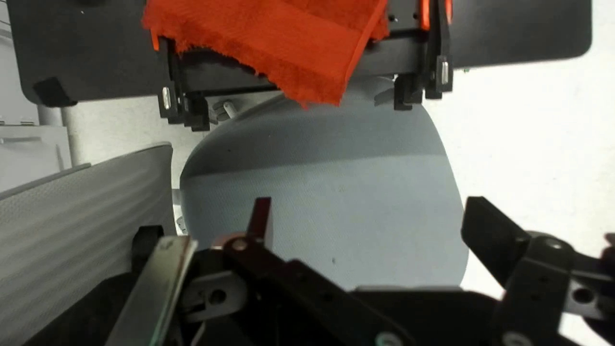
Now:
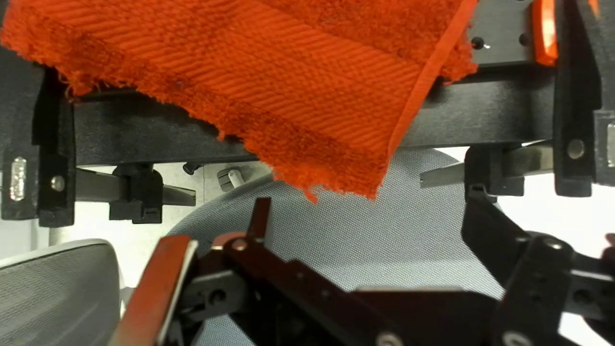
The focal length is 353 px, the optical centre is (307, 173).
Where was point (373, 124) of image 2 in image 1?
[337, 64]
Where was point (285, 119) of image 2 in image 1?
[290, 63]
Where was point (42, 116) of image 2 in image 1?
[169, 65]
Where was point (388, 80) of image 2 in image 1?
[344, 40]
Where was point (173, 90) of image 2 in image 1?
[231, 48]
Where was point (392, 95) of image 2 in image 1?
[346, 48]
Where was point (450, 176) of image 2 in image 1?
[389, 94]
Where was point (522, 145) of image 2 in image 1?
[419, 74]
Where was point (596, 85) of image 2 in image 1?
[436, 44]
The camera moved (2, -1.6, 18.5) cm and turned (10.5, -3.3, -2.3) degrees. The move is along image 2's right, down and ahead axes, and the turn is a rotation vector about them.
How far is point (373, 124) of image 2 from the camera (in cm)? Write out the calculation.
Same point in image 1: (337, 64)
Lens distortion: small
Corrected for the turn = (337, 64) rotated by (-10.5, 3.3, 2.3) degrees = (359, 133)
Parallax in x = 359 - 373 = -14 px
Pixels from centre = 359 - 307 = 52 px
Depth = (focal length · move right - pixels from centre · move ahead) / parallax = (353 · 2 - 52 · 18.5) / (-14) = (706 - 962) / (-14) = -256 / (-14) = 18.3 cm
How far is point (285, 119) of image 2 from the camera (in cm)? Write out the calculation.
Same point in image 1: (290, 63)
Lens distortion: small
Corrected for the turn = (290, 63) rotated by (-10.5, 3.3, 2.3) degrees = (314, 131)
Parallax in x = 314 - 285 = 29 px
Pixels from centre = 314 - 307 = 7 px
Depth = (focal length · move right - pixels from centre · move ahead) / parallax = (353 · 2 - 7 · 18.5) / 29 = (706 - 129.5) / 29 = 576.5 / 29 = 19.9 cm
